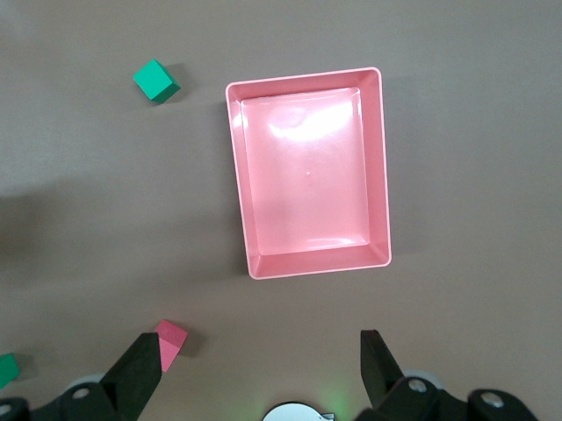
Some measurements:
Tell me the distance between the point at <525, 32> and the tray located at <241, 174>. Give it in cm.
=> Best guess: 55.6 cm.
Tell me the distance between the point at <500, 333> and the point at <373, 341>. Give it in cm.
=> Best guess: 73.0 cm.
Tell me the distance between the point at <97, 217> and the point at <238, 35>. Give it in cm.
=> Best guess: 43.1 cm.
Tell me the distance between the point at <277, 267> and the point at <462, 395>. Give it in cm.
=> Best guess: 51.2 cm.
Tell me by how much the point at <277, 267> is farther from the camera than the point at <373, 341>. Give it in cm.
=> About 47.2 cm.
